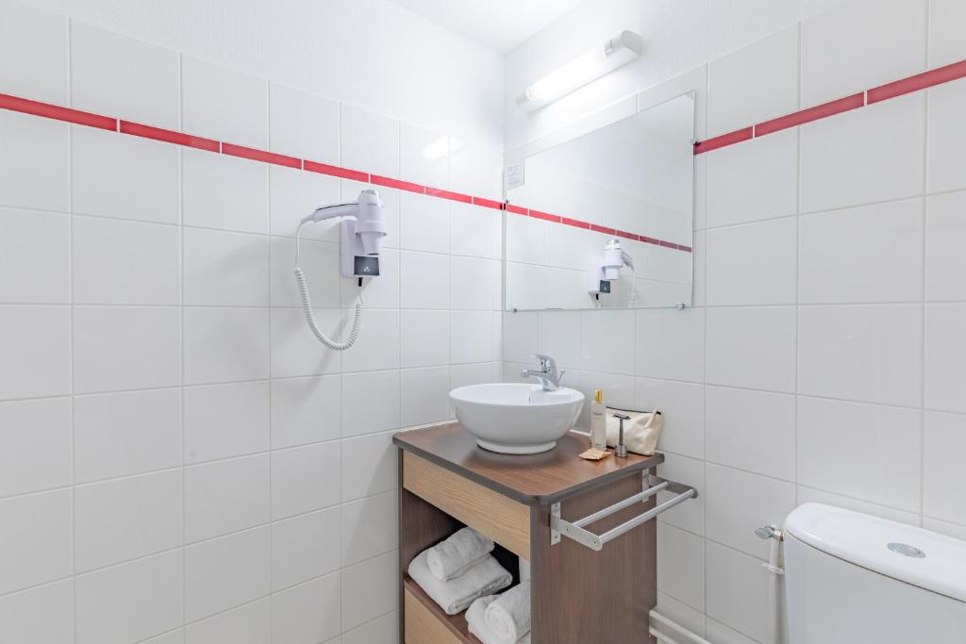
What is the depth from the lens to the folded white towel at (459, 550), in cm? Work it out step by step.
Opposite edges: (432, 574), (489, 538)
True size parallel to the image plane ≈ 22.3 cm
Size in pixels = √((489 - 432)² + (574 - 538)²) = 67 px
Focal length ≈ 450 px
Distance = focal length · true size / size in pixels = 450 · 22.3 / 67 = 149.8 cm
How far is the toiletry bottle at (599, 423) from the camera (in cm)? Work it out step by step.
Opposite edges: (598, 389), (598, 450)
True size parallel to the image plane ≈ 18.4 cm
Size in pixels = 450 - 389 = 61 px
Distance = focal length · true size / size in pixels = 450 · 18.4 / 61 = 135.7 cm
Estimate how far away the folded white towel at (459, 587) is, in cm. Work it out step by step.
Opposite edges: (409, 577), (512, 577)
True size parallel to the image plane ≈ 33.4 cm
Size in pixels = 512 - 409 = 103 px
Distance = focal length · true size / size in pixels = 450 · 33.4 / 103 = 145.9 cm
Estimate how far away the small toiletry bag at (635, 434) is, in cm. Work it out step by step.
Opposite edges: (606, 431), (662, 431)
True size parallel to the image plane ≈ 16.5 cm
Size in pixels = 662 - 606 = 56 px
Distance = focal length · true size / size in pixels = 450 · 16.5 / 56 = 132.6 cm
